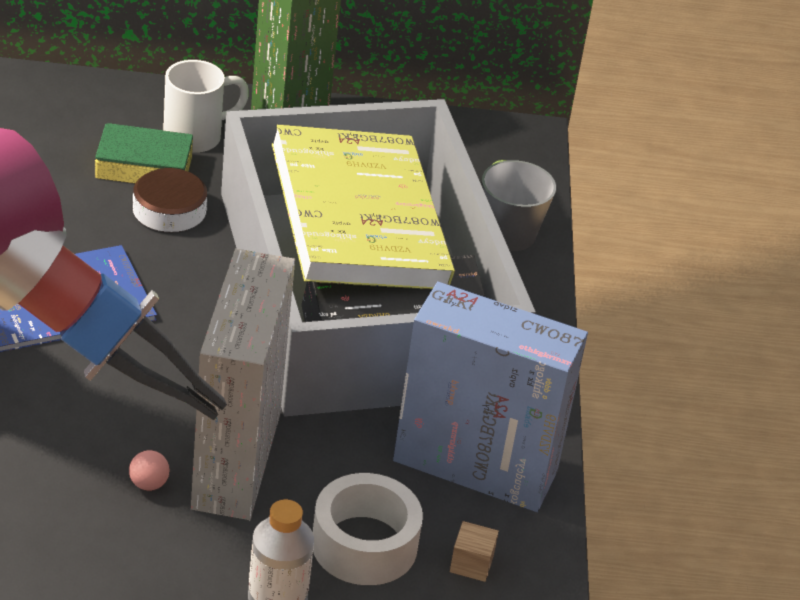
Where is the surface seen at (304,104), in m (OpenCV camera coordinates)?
(-0.116, -0.238, 2.536)

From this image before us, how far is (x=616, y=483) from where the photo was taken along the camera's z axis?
332.9cm

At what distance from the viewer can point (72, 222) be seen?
94.33 inches

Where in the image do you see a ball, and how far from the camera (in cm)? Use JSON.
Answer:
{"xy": [149, 470], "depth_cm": 206.6}

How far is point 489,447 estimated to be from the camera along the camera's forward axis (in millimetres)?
2096

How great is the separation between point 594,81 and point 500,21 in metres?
1.582

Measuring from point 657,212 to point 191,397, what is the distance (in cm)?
228.1

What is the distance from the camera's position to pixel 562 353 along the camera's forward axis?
2016mm

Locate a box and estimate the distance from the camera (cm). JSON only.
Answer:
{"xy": [488, 395], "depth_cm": 205.4}

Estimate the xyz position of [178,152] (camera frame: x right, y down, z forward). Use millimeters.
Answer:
(-262, -174, 2462)

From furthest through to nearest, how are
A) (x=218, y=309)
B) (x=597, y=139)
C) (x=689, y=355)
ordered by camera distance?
(x=597, y=139)
(x=689, y=355)
(x=218, y=309)

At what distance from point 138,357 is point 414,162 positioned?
0.389m

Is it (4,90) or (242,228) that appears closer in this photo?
(242,228)

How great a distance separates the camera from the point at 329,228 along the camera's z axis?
2231 mm

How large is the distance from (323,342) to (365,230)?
0.166 m

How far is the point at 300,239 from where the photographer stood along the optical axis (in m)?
2.229

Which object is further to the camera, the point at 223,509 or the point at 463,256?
the point at 463,256

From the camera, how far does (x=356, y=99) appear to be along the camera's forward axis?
2.639 meters

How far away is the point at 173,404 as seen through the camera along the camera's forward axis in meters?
2.189
